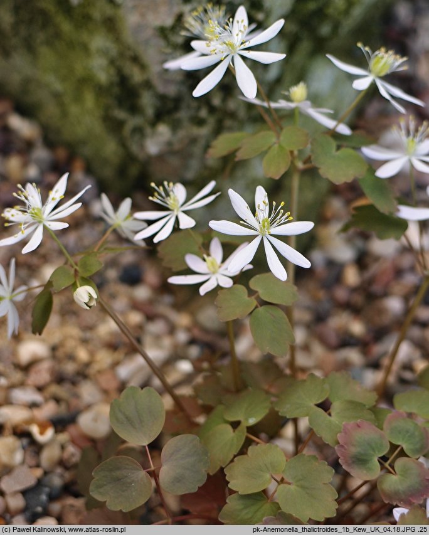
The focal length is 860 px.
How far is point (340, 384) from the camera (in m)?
0.184
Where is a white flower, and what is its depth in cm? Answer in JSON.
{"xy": [304, 108], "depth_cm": 19.5}
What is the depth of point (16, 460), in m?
0.200
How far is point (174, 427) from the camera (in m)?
0.192
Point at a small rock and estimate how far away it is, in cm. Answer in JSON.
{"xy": [95, 421], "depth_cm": 21.1}
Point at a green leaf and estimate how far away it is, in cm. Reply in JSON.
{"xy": [308, 488], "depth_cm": 16.6}
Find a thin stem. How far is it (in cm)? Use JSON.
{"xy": [145, 355], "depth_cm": 18.5}
